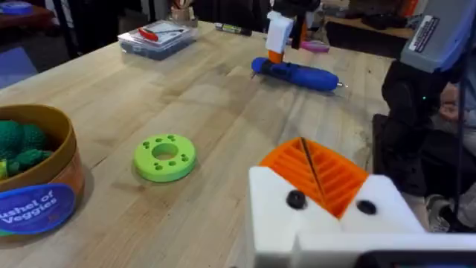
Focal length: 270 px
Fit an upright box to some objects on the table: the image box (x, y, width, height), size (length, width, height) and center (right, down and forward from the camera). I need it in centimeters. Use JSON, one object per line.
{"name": "green ring", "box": [134, 134, 62, 48], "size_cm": [8.3, 8.2, 2.1], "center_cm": [-10.5, 3.7, 39.4]}

